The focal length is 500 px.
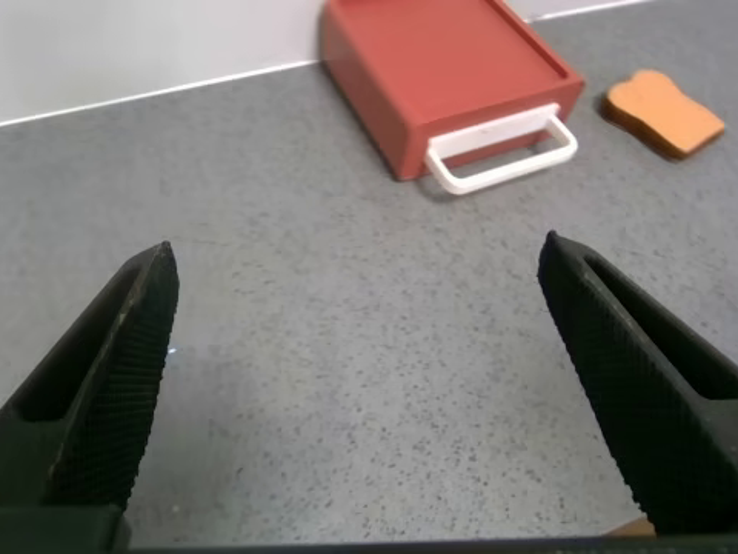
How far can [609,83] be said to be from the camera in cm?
63.6

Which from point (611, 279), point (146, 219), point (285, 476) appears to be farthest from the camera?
point (146, 219)

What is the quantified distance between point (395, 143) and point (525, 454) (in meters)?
0.297

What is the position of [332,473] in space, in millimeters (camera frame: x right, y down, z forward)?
(-27, 144, 364)

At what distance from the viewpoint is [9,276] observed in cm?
41.1

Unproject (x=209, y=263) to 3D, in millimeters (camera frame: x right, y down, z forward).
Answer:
(-146, -12, 442)

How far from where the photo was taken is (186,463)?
1.157 ft

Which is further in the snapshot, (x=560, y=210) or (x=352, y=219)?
(x=560, y=210)

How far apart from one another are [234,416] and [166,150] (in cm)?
29.8

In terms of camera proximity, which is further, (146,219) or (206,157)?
(206,157)

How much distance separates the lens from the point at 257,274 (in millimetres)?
442

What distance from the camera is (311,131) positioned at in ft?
1.783

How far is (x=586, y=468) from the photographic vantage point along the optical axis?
39.0 centimetres

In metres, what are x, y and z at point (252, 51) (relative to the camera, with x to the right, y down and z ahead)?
(-0.135, -0.261, 0.562)

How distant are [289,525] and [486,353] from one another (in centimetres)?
20.7

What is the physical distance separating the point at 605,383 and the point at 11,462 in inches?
3.98

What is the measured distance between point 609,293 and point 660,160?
0.558 meters

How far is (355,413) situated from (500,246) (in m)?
0.215

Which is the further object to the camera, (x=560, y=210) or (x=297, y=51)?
(x=297, y=51)

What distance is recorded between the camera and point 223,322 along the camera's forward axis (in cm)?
41.4

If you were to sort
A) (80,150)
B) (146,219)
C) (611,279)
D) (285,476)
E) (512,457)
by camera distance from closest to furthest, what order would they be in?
(611,279) < (285,476) < (512,457) < (146,219) < (80,150)

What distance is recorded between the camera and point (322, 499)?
353mm

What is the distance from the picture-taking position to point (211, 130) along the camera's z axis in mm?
529
